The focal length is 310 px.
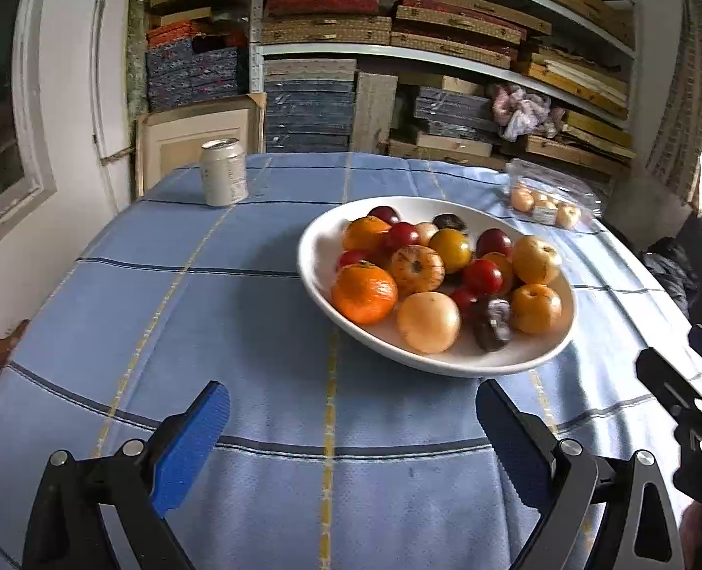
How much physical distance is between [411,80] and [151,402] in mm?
1476

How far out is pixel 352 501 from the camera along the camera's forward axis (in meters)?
0.14

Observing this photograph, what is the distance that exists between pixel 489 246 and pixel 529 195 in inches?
10.38

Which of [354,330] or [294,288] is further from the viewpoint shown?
[294,288]

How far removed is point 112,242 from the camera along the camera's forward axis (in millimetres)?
307

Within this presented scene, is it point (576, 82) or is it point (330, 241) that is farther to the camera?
point (576, 82)

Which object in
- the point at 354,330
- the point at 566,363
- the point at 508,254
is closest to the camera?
the point at 354,330

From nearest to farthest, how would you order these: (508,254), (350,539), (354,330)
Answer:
(350,539), (354,330), (508,254)

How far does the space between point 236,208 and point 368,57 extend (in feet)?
3.86

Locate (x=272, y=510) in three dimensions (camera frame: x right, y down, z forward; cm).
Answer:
(-4.3, 12.1, 13.0)

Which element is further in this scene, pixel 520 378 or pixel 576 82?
pixel 576 82

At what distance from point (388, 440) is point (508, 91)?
1.52 meters

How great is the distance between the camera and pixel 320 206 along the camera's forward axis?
40.9cm

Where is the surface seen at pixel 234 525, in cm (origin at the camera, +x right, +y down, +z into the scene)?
(-6.3, 12.8, 11.9)

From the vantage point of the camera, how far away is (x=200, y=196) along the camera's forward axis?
42.5 cm

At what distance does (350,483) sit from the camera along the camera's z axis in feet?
0.48

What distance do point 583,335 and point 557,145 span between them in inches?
49.76

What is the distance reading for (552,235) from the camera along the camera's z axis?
403 millimetres

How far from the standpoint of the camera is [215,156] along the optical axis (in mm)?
354

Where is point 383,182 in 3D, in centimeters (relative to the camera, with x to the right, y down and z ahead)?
(5.4, -17.1, 49.4)

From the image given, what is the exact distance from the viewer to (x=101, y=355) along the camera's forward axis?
19.0cm

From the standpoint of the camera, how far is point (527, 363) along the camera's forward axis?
0.547ft

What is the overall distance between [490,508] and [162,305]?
29.8cm
